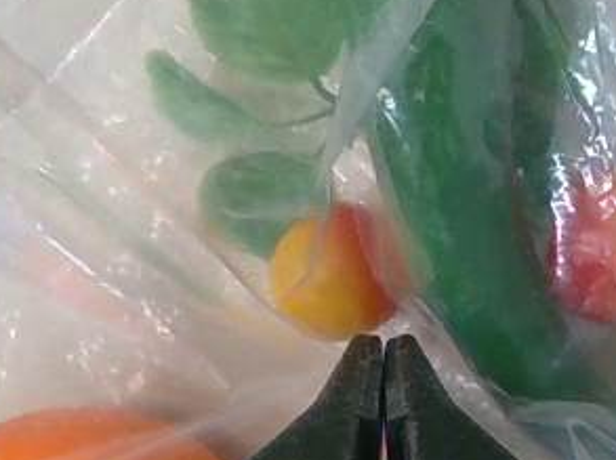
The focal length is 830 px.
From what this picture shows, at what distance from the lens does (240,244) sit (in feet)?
0.576

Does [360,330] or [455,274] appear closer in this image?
[455,274]

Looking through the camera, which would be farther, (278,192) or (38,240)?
(38,240)

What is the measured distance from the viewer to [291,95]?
16.0cm

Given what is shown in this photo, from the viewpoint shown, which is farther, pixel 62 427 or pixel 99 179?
pixel 99 179

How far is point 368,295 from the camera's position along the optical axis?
14.5 cm

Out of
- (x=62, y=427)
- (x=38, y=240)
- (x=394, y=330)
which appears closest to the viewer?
(x=394, y=330)

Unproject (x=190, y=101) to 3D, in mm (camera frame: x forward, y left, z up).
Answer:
(179, 25, 27)

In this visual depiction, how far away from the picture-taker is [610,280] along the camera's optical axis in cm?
12.9

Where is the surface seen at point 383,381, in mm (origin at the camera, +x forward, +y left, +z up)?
(118, -11, -22)

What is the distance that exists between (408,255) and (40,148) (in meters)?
0.111

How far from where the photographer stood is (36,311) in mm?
215

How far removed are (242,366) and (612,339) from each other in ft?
0.279

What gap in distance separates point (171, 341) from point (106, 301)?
0.068 feet

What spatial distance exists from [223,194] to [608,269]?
0.081m

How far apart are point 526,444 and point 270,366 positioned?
66 mm

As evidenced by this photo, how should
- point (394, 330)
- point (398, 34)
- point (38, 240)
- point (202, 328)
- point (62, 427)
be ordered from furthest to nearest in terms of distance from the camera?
point (38, 240), point (202, 328), point (62, 427), point (394, 330), point (398, 34)

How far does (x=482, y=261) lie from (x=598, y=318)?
0.023 m

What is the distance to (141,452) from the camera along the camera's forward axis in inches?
6.36

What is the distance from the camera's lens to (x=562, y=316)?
0.132 meters

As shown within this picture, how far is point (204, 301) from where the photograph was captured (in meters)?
0.187

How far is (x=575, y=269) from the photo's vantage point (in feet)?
0.427

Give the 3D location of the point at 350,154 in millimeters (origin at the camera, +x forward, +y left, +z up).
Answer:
(144, -7, 13)
